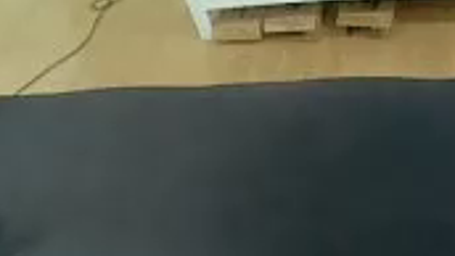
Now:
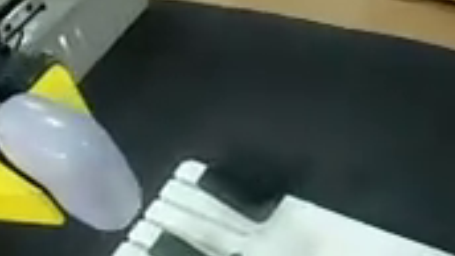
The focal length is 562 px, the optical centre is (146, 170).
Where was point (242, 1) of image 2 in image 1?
[94, 81]
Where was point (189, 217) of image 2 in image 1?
out of view
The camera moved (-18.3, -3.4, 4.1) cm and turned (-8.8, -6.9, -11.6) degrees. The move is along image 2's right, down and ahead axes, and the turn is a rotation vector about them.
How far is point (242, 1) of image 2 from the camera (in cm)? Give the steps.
Same point in image 1: (94, 81)
Lens distortion: too large to triangulate
Estimated depth ≈ 184.6 cm
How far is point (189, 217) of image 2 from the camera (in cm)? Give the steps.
Same point in image 1: out of view, so can't triangulate
Estimated depth ≈ 39.1 cm
